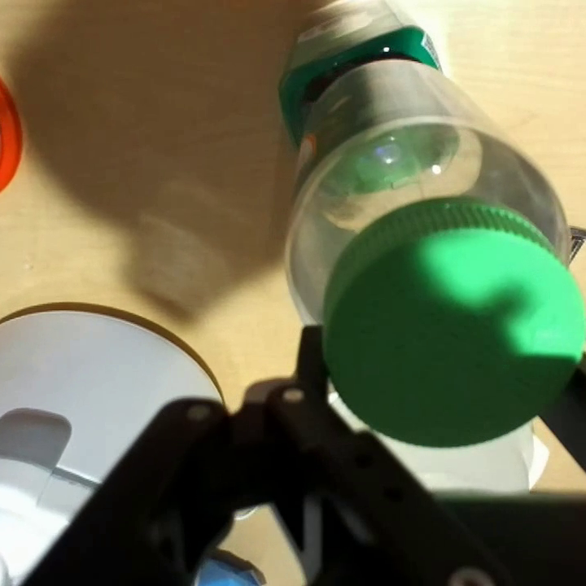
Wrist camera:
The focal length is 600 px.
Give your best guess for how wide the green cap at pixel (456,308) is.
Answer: 5.6 centimetres
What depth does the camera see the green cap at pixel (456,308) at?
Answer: 12.7 centimetres
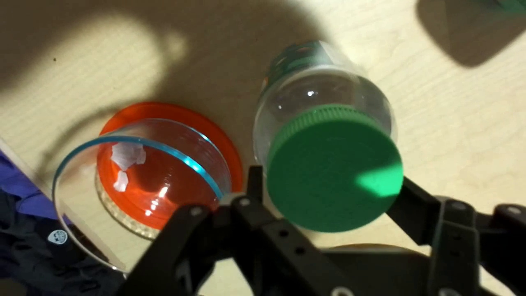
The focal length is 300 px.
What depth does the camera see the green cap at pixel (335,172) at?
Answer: 13.2 centimetres
